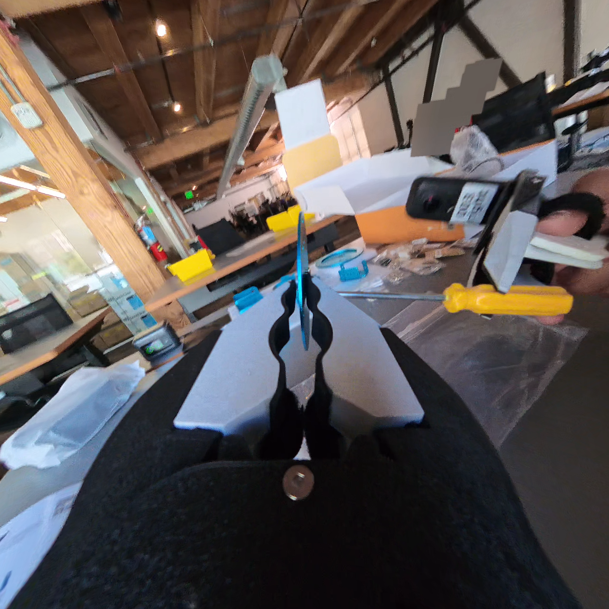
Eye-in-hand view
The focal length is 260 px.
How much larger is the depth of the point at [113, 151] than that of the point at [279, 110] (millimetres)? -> 2653
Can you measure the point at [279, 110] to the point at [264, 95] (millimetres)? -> 3978
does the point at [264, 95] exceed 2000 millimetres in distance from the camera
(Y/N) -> Y
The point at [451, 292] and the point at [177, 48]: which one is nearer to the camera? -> point at [451, 292]
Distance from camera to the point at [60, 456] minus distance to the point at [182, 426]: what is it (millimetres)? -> 279
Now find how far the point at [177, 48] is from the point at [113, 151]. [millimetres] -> 1835
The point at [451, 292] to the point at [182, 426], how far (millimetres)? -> 152
